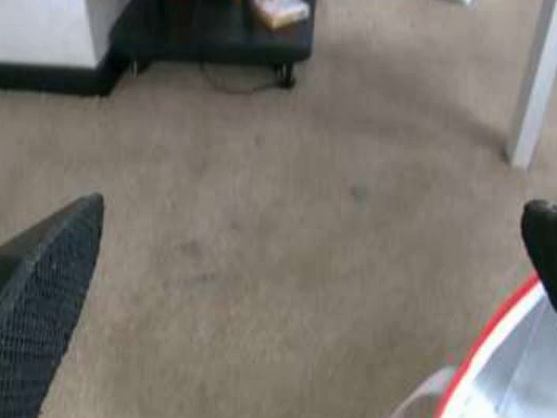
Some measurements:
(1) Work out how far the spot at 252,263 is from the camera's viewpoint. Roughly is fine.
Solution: The distance between the lens and the spot at 252,263 is 73 centimetres.
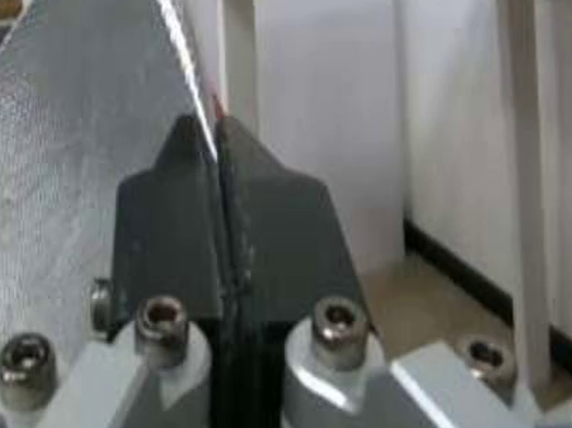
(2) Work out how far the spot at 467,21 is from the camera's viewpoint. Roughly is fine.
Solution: The distance between the lens and the spot at 467,21 is 139 centimetres.
